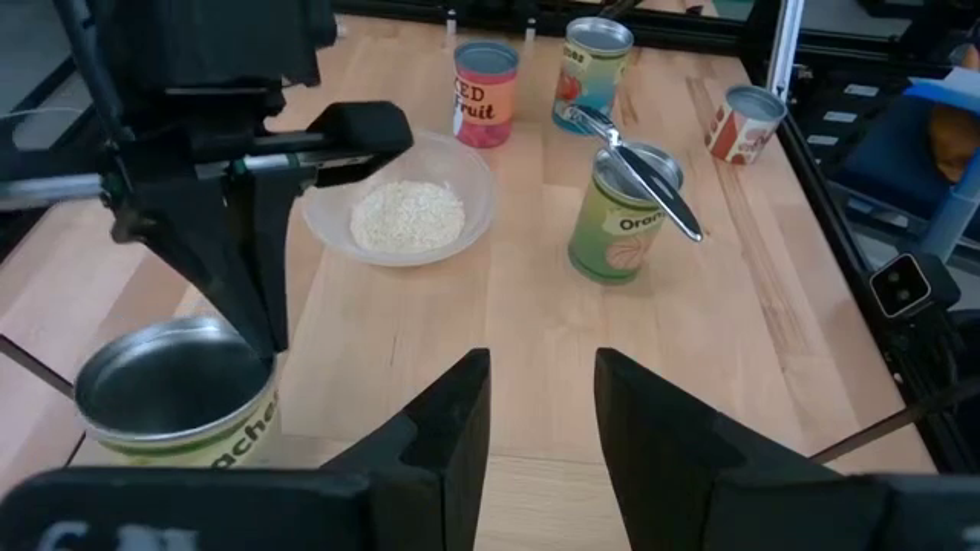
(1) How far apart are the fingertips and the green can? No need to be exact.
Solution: 27cm
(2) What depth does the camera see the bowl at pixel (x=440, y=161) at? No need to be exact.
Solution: 46cm
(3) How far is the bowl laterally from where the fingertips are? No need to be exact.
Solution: left by 6cm
